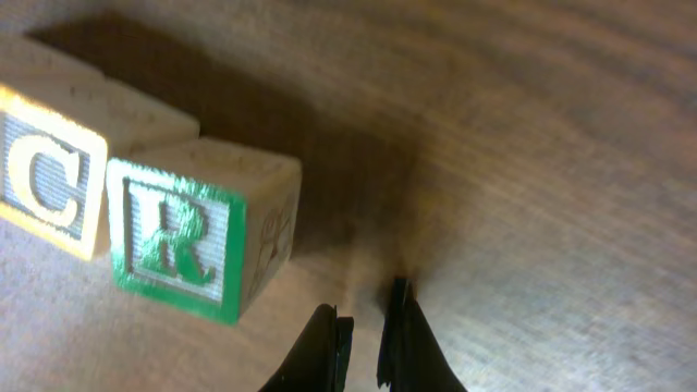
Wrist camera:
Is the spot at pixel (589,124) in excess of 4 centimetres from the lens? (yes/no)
Yes
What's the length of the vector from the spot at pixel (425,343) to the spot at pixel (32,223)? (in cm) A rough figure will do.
9 centimetres
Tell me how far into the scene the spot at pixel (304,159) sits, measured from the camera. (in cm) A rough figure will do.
9 centimetres
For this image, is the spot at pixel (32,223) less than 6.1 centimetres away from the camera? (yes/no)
No
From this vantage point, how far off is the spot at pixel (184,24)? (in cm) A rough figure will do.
9 centimetres
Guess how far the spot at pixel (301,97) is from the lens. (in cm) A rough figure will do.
9 centimetres
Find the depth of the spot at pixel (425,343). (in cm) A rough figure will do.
7 centimetres
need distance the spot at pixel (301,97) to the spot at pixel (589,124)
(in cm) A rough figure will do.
6 centimetres
